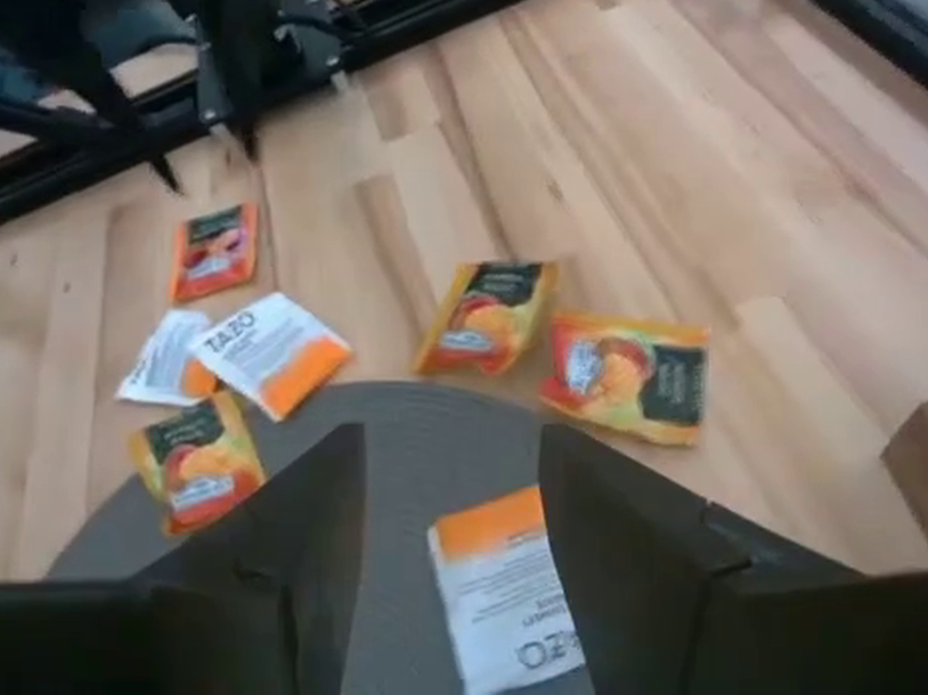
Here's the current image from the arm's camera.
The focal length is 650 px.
<question>is the mango sachet located at <628, 379> on the left of the claw? Return JSON.</question>
<answer>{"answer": false}</answer>
<question>Does the orange tea sachet located at <490, 309> fall outside a 11cm radius around the gripper's fingertips? Return JSON.</question>
<answer>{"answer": true}</answer>
<question>Is 10cm forward too far, in the sense that the gripper's fingertips would go past the mango sachet located at <628, 379>? Return JSON.</question>
<answer>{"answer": false}</answer>
